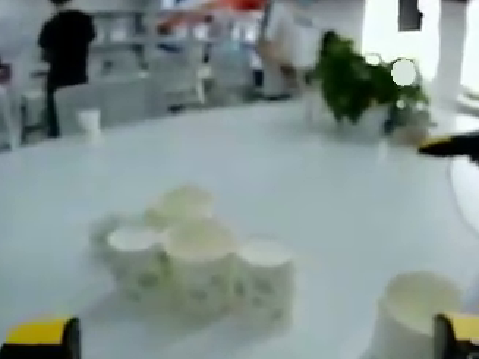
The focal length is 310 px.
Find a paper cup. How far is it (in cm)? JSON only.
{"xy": [198, 245], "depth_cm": 28.1}
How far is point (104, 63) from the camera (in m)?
4.29
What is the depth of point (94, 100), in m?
1.01
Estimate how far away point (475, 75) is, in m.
3.76
